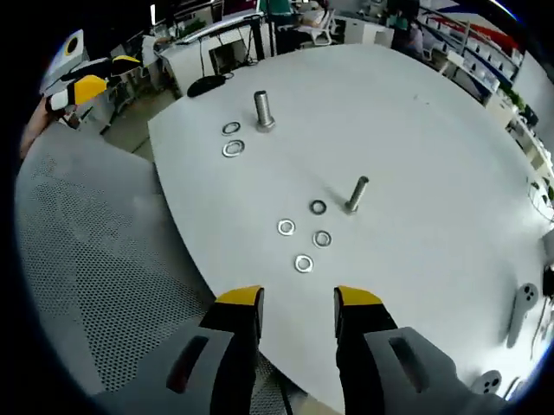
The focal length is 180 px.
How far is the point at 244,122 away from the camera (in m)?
0.286

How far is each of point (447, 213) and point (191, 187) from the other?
367 mm

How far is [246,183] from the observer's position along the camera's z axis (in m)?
0.226

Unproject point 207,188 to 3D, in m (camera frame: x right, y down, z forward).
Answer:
(-0.112, -0.025, 0.228)

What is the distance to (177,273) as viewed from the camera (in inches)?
7.06

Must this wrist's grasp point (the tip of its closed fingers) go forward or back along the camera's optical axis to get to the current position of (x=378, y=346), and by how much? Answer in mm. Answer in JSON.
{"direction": "back", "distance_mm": 84}

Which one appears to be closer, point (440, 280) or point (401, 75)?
point (440, 280)

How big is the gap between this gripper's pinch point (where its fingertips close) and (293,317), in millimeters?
59

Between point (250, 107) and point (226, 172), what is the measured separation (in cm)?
15.9

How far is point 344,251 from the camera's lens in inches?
7.14

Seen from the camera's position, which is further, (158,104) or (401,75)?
(158,104)

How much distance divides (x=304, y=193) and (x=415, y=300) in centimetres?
18.3

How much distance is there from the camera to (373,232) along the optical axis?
0.615ft

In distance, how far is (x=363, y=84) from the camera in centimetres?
34.6

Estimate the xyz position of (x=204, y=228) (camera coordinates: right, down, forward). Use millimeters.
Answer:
(-104, 25, 203)

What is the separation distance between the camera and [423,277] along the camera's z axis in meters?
0.158

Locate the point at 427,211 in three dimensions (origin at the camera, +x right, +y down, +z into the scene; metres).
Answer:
(0.180, 0.005, 0.193)

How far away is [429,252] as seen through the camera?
0.170 metres

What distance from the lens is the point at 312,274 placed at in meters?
0.173

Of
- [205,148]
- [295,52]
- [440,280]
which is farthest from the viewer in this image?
[295,52]

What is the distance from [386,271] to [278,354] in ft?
0.463

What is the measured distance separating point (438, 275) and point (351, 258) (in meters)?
0.120

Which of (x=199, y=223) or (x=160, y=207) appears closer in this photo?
(x=199, y=223)

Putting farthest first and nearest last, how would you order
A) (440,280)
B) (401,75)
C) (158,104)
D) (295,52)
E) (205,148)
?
(158,104)
(295,52)
(401,75)
(205,148)
(440,280)

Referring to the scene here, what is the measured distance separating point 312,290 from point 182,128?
0.373 metres

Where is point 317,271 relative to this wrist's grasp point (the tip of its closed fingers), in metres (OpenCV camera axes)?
(0.015, 0.008, 0.047)

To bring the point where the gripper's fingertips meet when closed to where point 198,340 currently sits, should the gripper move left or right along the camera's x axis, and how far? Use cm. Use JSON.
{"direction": "left", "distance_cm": 4.8}
